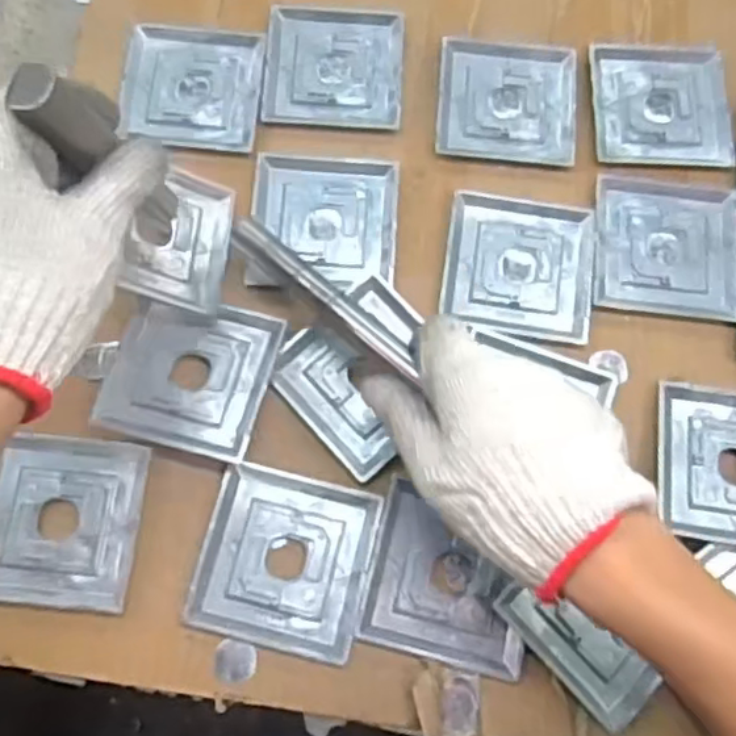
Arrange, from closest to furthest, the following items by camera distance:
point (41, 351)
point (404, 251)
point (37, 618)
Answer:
1. point (41, 351)
2. point (37, 618)
3. point (404, 251)

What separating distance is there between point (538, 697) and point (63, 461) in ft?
0.947

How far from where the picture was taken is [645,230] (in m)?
0.504

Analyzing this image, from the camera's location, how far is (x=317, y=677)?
1.436 ft

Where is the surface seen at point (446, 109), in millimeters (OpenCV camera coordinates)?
(51, -170, 525)

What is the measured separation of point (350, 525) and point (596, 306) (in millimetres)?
197

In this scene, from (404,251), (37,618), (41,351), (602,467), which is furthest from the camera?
(404,251)

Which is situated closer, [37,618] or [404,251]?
[37,618]

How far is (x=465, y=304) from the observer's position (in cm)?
48.9

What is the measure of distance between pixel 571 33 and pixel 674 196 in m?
0.137

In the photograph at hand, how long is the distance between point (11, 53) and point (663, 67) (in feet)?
1.436

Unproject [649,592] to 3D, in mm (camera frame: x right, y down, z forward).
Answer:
(111, 88, 326)

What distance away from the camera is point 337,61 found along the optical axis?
0.531 meters

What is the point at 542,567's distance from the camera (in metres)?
0.337

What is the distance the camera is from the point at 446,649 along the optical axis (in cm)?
44.0

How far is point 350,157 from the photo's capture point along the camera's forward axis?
0.513m

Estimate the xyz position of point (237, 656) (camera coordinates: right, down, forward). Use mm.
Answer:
(-69, 152, 438)

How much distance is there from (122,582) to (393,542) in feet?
0.487

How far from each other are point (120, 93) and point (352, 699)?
15.43 inches

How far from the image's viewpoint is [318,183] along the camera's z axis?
50.8 centimetres

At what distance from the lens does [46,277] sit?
32.7 centimetres

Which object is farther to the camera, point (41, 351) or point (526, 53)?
point (526, 53)

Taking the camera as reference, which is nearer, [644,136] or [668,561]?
[668,561]
